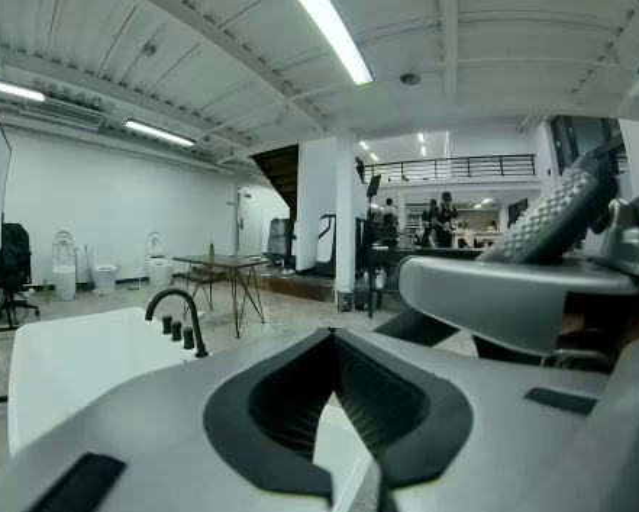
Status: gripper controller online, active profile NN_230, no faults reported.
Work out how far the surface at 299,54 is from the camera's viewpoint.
Roughly 1.74 m.
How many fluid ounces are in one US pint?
There are 16 US fluid ounces in one US pint.
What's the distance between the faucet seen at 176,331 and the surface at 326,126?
Roughly 3.41 m.
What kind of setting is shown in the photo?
A large indoor workshop or lab-like space
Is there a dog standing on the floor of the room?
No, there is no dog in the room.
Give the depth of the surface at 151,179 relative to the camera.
Roughly 3.79 m.
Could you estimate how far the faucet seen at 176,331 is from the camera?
Roughly 0.91 m.
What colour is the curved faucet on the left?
The curved faucet is black.
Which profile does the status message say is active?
The active profile is NN_230.
